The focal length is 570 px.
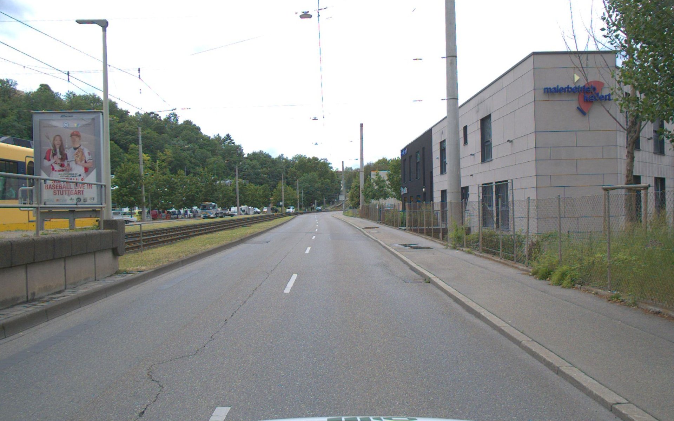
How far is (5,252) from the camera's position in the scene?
24.5 ft

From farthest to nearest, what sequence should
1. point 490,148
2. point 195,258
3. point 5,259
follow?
point 490,148, point 195,258, point 5,259

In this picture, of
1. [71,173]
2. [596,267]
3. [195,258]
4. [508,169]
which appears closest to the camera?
[596,267]

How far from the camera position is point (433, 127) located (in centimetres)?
4457

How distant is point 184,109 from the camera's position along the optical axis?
81.8 feet

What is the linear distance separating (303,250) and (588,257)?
11635mm

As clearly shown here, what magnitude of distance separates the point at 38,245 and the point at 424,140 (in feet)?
138

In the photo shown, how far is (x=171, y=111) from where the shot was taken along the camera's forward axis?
2502 cm

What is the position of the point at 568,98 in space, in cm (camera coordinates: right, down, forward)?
(913, -418, 2291)

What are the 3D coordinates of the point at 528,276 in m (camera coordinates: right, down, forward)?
(3.94, 1.39, 12.00)

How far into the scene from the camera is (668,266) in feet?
27.0

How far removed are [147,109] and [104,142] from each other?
13.6 m

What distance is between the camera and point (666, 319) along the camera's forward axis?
722 centimetres

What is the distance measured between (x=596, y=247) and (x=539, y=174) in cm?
1370

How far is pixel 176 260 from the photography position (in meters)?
14.8

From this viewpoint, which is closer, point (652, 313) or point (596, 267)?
point (652, 313)

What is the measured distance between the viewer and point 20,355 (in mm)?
6073

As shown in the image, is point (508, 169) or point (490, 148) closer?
point (508, 169)

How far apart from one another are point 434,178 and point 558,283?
34.1m

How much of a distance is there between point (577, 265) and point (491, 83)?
20.2m

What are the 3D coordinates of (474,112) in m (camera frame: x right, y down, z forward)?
(7.58, -5.19, 32.69)

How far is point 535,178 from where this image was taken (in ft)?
77.4

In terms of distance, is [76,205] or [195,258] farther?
[195,258]
